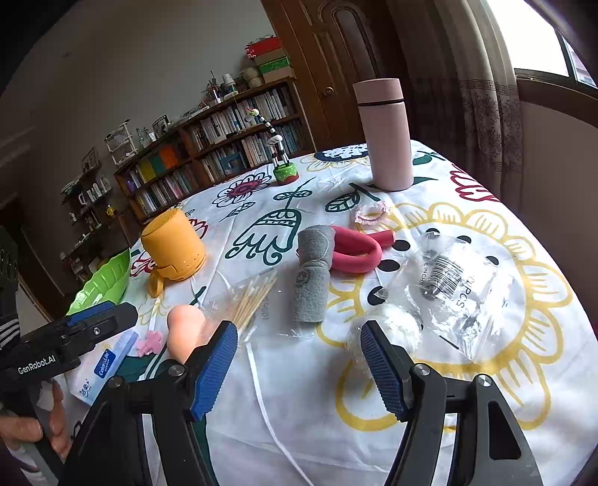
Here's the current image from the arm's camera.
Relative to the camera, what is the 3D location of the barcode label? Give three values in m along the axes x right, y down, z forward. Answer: [0.121, 0.012, 0.165]
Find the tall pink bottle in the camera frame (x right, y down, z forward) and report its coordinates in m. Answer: [0.097, -0.195, 0.216]
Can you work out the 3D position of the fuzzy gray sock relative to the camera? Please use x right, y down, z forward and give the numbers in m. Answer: [0.013, -0.019, 0.194]
